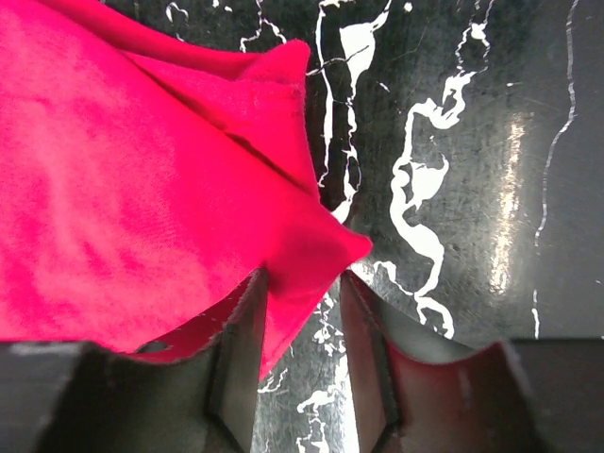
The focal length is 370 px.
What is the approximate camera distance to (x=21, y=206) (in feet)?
0.513

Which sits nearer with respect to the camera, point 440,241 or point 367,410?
point 367,410

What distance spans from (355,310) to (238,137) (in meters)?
0.082

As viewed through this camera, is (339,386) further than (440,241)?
Yes

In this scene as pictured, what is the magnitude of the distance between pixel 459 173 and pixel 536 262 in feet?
0.187

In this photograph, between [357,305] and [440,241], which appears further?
[440,241]

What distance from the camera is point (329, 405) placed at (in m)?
0.204

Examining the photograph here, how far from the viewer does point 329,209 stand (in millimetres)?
168

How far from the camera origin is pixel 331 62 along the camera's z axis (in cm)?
14.8

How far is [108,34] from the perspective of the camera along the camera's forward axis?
0.474 feet

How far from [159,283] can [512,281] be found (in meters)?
0.161

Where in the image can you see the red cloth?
(142, 189)

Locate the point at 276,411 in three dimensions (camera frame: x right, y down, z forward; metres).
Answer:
(-0.017, 0.103, 0.209)

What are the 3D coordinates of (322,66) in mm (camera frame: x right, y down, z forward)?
(7, -66, 149)

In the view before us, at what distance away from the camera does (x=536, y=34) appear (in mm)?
139

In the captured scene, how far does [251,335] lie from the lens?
107 mm

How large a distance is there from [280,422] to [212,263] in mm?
113

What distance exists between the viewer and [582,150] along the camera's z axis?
0.150 m
